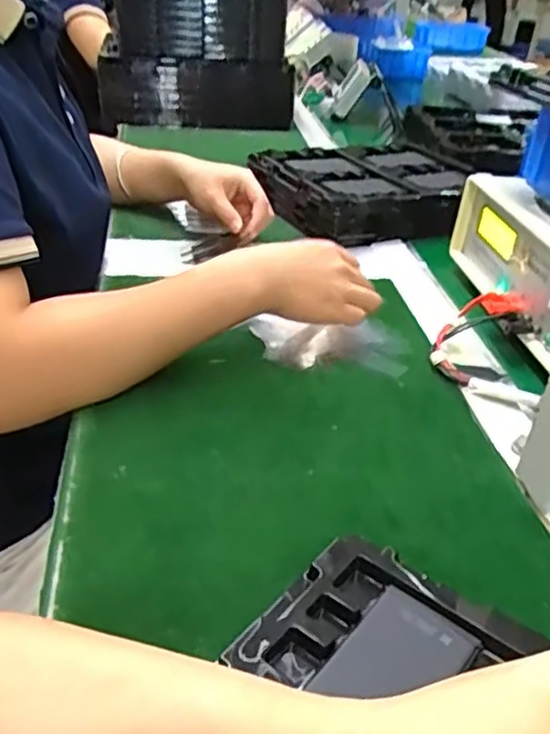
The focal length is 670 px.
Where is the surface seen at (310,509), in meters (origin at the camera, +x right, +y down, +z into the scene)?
(0.023, 0.093, 0.427)

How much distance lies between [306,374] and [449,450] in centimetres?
13.7

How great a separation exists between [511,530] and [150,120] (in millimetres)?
957

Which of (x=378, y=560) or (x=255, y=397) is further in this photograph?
(x=255, y=397)

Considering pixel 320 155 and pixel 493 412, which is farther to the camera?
pixel 320 155

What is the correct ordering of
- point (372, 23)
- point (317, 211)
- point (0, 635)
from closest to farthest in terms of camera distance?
1. point (0, 635)
2. point (317, 211)
3. point (372, 23)

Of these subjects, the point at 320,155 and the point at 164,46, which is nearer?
the point at 320,155

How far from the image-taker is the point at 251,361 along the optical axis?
563 millimetres

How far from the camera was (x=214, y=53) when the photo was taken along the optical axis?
1.168 meters

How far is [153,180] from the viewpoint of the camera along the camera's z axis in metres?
0.771

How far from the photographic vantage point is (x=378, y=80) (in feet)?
4.084

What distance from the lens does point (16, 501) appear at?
2.067 ft

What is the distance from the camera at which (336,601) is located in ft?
1.124

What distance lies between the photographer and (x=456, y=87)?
1459 millimetres

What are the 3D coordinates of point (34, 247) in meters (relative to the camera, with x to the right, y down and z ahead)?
(-0.171, -0.084, 0.488)

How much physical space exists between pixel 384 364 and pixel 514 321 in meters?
0.118

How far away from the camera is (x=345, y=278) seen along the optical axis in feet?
1.824

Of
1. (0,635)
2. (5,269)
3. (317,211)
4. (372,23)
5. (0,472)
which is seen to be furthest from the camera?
(372,23)

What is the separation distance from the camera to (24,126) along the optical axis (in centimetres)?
55.9

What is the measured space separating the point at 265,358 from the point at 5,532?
1.042 feet

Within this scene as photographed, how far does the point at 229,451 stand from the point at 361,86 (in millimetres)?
957

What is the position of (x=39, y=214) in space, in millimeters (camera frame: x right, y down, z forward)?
(-205, -131, 600)

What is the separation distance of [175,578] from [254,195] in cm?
46.3
